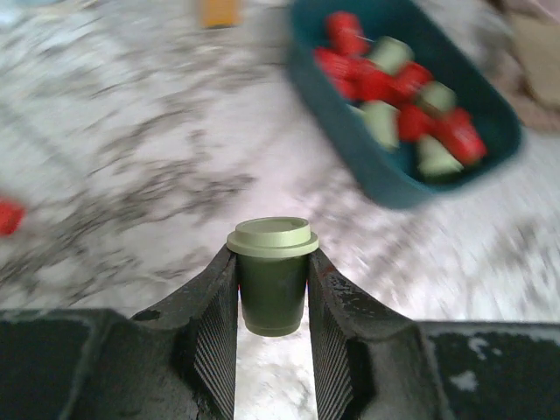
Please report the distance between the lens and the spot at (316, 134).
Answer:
34.7 centimetres
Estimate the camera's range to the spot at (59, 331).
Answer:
3.4 centimetres
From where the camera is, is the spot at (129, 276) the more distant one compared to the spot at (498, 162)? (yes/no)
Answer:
no
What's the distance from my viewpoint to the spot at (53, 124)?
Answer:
29.4 centimetres
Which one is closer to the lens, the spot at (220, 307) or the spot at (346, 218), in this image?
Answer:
the spot at (220, 307)
